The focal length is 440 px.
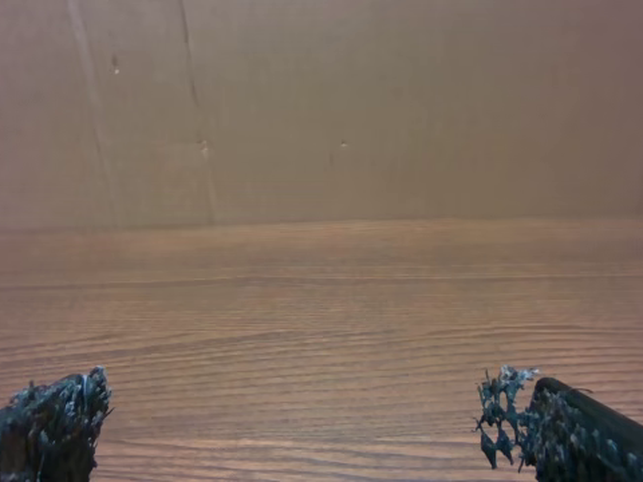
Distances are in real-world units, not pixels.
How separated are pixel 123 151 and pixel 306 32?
0.30 metres

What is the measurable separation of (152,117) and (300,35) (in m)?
0.23

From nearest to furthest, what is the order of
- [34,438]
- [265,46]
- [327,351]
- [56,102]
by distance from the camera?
[34,438]
[327,351]
[265,46]
[56,102]

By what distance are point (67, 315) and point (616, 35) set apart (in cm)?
69.9

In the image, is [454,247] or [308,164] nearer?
[454,247]

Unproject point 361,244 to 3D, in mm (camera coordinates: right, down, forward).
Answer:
(51, 4, 558)

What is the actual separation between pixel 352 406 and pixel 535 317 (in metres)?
0.20

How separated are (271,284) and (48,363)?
219mm

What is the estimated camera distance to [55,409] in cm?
7.6

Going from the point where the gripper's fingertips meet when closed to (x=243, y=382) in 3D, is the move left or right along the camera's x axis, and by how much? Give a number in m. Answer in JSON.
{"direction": "left", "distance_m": 0.062}

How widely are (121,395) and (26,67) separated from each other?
0.47 metres

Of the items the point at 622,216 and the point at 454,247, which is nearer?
the point at 454,247

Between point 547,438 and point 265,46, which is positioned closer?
point 547,438

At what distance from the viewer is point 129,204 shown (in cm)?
63.3

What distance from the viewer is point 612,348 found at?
1.183 feet

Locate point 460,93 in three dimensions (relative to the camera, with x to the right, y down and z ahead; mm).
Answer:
(176, -188, 550)

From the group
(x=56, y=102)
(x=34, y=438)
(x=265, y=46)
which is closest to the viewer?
(x=34, y=438)

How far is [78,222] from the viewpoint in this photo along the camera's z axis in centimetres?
64.8

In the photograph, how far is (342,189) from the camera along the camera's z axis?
24.06 inches

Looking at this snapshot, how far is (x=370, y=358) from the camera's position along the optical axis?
0.37m

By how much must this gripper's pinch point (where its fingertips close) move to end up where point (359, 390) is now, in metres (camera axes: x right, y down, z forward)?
(0.030, 0.081, 0.240)

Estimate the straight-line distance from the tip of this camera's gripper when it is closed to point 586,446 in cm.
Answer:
5.1

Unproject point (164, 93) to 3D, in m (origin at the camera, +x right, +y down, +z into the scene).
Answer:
(-0.206, -0.194, 0.565)

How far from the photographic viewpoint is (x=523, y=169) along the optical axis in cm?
58.9

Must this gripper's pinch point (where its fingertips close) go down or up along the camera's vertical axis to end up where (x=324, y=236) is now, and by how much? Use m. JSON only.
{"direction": "up", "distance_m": 0.041}

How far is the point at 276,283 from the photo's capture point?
1.582 ft

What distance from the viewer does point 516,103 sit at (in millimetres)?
554
